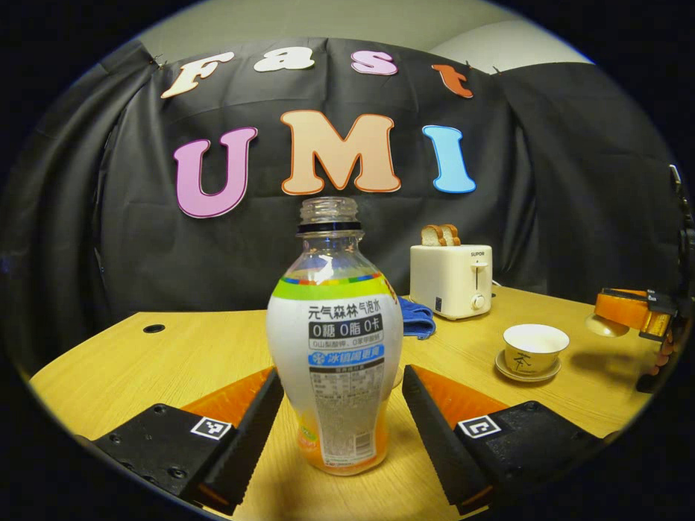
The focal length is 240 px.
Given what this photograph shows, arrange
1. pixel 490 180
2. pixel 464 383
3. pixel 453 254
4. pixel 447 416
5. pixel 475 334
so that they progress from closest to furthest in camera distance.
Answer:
pixel 447 416
pixel 464 383
pixel 475 334
pixel 453 254
pixel 490 180

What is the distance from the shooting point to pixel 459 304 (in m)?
0.463

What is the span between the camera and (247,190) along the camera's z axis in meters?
0.660

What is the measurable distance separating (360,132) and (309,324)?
0.786 metres

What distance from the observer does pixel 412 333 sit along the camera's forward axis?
42.0 centimetres

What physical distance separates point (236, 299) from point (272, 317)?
27.21 inches

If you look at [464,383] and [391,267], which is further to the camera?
[391,267]

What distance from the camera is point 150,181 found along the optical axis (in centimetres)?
58.0

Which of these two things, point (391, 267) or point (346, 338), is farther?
point (391, 267)

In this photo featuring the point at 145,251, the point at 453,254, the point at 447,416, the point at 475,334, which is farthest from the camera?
the point at 145,251

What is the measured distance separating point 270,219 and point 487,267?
602mm

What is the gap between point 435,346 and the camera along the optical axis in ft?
1.191

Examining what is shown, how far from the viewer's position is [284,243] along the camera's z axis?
700 mm

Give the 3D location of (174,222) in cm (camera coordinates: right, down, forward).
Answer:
(-57.9, -14.8, 63.9)

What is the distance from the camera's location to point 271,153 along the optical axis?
0.652 m

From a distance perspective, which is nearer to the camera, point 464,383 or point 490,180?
point 464,383

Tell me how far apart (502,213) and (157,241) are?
4.139 ft

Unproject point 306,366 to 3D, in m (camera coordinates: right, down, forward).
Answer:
(-0.017, 0.049, 0.087)

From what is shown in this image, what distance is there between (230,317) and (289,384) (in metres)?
0.553

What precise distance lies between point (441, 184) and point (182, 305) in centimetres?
101.5

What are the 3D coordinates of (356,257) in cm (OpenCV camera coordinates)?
(0.4, -0.2, 10.8)

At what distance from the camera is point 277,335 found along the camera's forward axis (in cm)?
9.3

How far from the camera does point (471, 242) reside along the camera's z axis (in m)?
0.774
